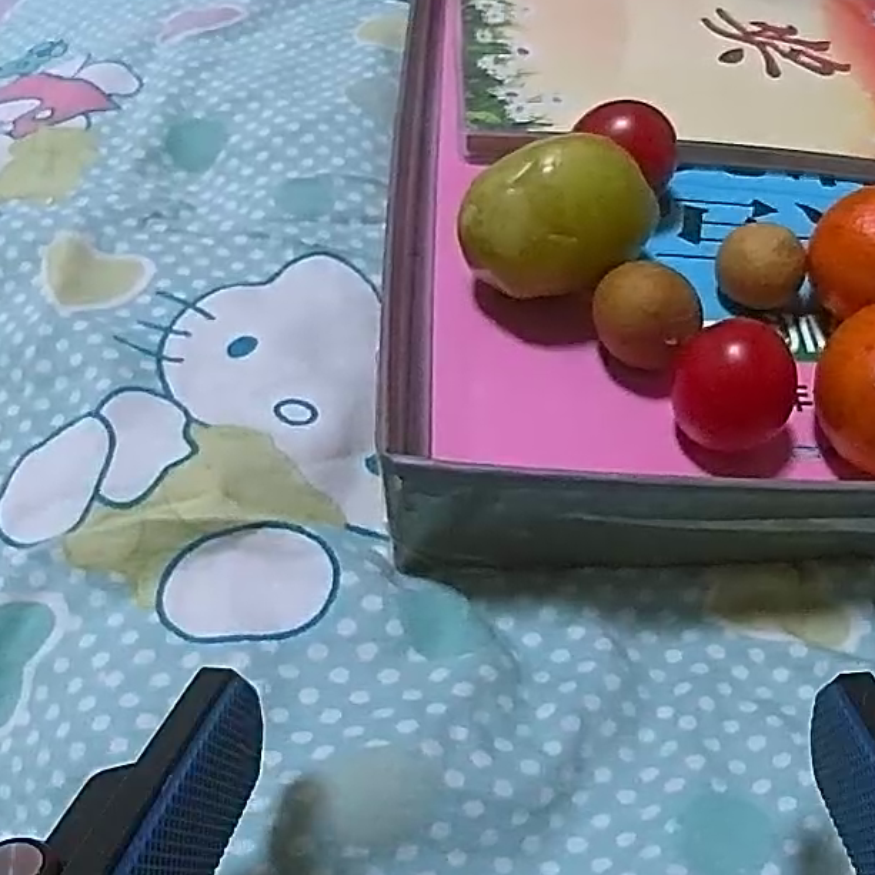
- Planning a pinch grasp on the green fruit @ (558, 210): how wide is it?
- I'd say 4.6 cm.
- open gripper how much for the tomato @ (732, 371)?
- Approximately 2.8 cm.
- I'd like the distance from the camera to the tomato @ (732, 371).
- The depth is 18.1 cm.
